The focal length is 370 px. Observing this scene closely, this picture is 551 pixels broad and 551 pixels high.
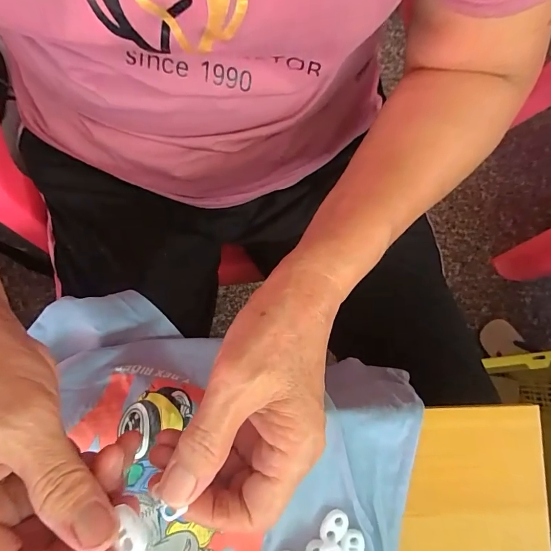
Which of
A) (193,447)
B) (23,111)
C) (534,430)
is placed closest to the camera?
(193,447)

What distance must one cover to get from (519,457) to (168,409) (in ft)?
0.804

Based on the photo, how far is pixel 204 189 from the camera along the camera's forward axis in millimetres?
357

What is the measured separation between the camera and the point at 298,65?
26.7 centimetres

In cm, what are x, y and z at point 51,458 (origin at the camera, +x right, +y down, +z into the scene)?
(-9.4, 7.7, 14.2)

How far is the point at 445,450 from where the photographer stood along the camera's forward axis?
267mm

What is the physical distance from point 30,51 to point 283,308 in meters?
0.269

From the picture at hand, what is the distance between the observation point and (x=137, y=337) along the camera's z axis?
0.297 m

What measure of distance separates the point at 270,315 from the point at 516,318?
0.815 metres

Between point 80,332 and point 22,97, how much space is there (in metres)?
0.225

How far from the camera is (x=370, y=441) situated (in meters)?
0.244

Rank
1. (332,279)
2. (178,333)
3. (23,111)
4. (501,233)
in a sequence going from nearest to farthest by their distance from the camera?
(332,279)
(178,333)
(23,111)
(501,233)

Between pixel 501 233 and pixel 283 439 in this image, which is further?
pixel 501 233

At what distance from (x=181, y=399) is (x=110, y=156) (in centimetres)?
22.4

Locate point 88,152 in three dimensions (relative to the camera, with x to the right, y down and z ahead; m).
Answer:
(-0.168, -0.103, 0.350)

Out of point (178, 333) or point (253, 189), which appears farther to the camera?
point (253, 189)

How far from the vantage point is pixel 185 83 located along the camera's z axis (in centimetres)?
27.9

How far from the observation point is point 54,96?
32.3cm

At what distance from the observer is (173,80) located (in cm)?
27.8

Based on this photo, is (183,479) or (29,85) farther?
(29,85)

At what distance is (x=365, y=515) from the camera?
22.9 cm

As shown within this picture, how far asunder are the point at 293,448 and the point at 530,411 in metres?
0.200

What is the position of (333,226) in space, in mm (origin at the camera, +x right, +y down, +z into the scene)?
(31, -24, 218)
